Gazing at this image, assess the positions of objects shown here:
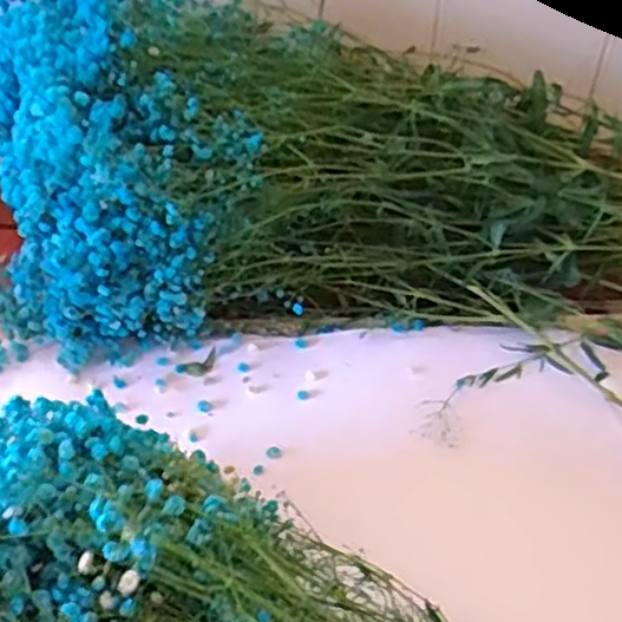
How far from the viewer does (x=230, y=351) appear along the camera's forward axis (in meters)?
0.759

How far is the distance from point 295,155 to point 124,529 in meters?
0.408

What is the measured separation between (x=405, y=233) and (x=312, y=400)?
7.68 inches

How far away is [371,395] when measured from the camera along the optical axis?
71.1cm

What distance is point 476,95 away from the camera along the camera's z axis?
815 millimetres

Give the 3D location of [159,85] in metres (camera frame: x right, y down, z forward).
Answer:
(-0.125, -0.179, 0.700)

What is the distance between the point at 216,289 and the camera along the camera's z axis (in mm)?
724

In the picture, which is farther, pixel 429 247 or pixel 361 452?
pixel 429 247

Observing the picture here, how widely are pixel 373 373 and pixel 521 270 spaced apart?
20.3 cm

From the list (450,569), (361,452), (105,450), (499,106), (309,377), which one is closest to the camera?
(105,450)

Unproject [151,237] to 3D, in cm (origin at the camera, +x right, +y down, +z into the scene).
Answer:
(-13.1, -5.6, 67.3)

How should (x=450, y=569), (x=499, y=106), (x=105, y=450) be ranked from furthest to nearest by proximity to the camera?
(x=499, y=106) > (x=450, y=569) > (x=105, y=450)

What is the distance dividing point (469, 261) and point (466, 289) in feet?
0.103

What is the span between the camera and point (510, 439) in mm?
680

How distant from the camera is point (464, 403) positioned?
0.706m

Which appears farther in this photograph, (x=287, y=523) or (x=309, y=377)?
(x=309, y=377)

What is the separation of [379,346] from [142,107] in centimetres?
29.4

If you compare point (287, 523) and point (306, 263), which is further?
point (306, 263)

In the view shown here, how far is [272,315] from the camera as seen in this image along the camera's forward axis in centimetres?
81.6

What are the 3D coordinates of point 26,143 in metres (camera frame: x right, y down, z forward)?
(-0.224, -0.126, 0.658)

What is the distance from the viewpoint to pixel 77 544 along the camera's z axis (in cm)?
43.3

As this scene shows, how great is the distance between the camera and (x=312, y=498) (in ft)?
2.067

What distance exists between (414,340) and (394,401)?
90mm
